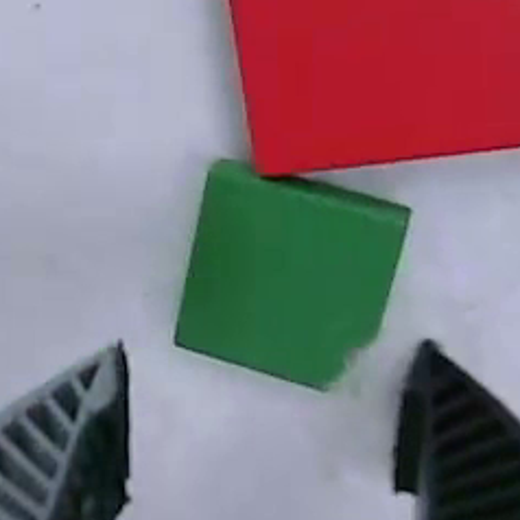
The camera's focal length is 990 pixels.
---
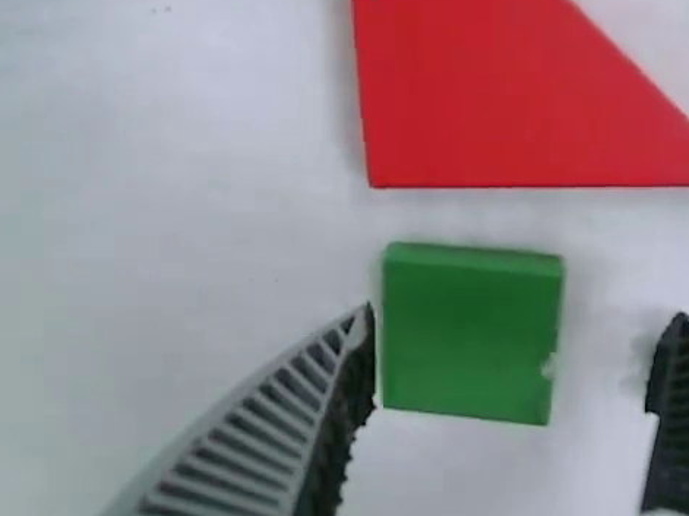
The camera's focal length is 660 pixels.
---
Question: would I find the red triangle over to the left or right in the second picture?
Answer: right

